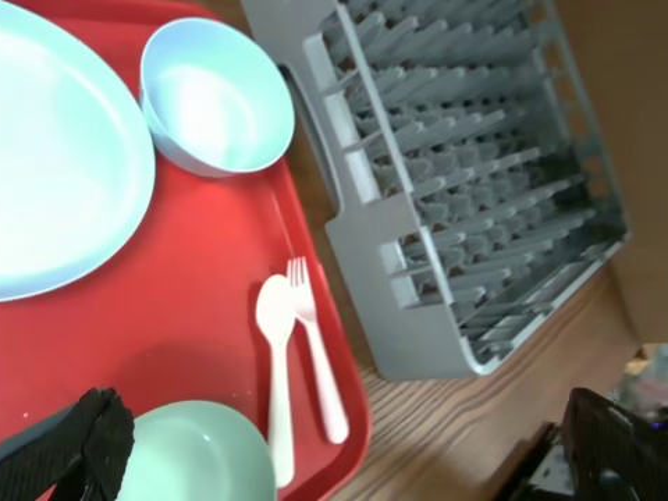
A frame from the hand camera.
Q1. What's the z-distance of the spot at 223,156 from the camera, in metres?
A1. about 0.368 m

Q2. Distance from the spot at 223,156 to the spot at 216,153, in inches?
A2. about 0.2 in

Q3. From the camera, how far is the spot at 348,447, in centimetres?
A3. about 38.0 cm

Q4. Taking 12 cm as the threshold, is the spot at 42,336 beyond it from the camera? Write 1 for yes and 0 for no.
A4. 1

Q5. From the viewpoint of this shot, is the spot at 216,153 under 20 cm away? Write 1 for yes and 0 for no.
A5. 0

